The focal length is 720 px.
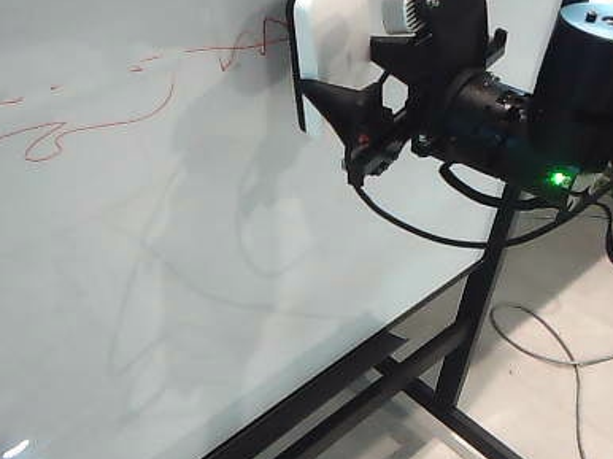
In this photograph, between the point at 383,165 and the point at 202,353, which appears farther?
the point at 202,353

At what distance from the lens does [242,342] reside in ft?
2.410

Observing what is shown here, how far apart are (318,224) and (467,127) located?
0.302m

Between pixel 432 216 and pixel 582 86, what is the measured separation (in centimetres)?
52.9

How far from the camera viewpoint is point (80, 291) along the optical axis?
0.539 metres

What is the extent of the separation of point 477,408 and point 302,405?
789 millimetres

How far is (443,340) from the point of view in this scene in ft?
4.008

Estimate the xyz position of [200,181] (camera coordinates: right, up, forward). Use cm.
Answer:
(-8.6, 3.9, 58.2)

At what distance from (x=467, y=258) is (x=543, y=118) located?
66.0 centimetres

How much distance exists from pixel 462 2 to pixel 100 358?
38.9cm

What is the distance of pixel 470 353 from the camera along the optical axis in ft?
4.504

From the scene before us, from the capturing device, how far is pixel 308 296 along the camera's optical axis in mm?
791

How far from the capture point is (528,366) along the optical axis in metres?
1.675

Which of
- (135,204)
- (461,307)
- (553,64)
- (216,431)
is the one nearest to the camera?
(553,64)

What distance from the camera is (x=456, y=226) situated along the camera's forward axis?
3.245 ft

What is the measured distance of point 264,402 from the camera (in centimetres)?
82.9

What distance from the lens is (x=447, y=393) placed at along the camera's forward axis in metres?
1.438

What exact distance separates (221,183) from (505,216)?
596mm

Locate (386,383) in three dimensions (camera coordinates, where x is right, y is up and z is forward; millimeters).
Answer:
(118, -228, 1090)

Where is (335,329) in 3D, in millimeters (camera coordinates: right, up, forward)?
(35, -120, 874)

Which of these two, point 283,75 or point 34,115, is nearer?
point 34,115

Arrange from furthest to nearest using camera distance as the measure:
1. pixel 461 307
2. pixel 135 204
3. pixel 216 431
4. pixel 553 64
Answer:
pixel 461 307, pixel 216 431, pixel 135 204, pixel 553 64

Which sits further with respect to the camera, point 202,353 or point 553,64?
point 202,353
